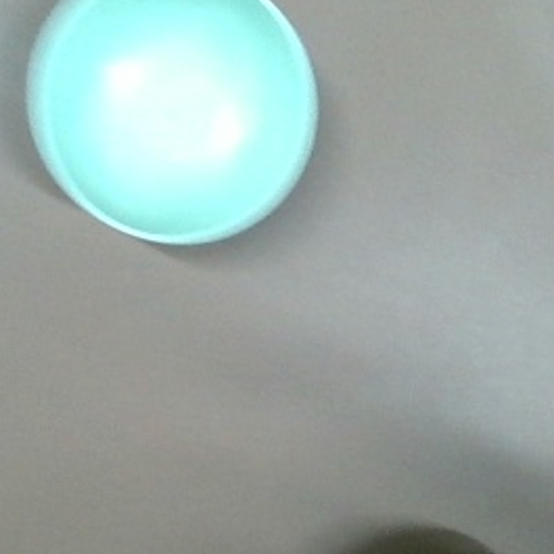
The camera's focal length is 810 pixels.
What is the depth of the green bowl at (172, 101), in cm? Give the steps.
Real span ~ 13.7 cm
Edge pixels: (73, 199), (270, 2)
Span in pixels = sqrt((270 - 73)**2 + (199 - 2)**2) = 279 px
Distance = focal length * real span / span in pixels = 810 * 13.7 / 279 = 39.8 cm
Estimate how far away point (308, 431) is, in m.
0.483
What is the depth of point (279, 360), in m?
0.475
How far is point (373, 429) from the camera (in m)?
0.488
